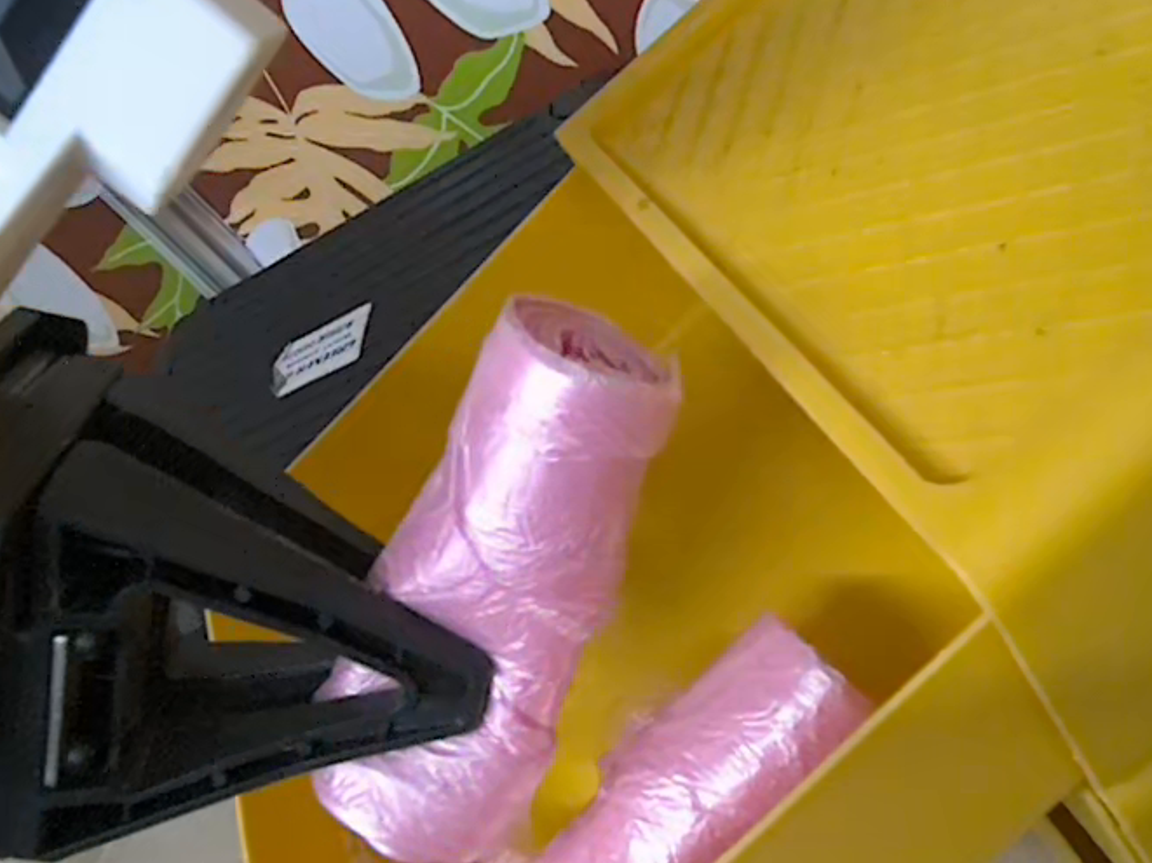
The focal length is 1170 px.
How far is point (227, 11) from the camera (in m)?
0.158
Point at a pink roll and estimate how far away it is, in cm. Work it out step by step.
Location: (504, 555)
Opposite edges: (396, 860), (592, 314)
Size in pixels = √((592 − 396)² + (860 − 314)²) = 580 px
Real size ≈ 10.5 cm
Depth = focal length × real size ÷ size in pixels = 1170 × 10.5 ÷ 580 = 21.2 cm
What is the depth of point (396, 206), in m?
0.689
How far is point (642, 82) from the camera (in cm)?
29.2
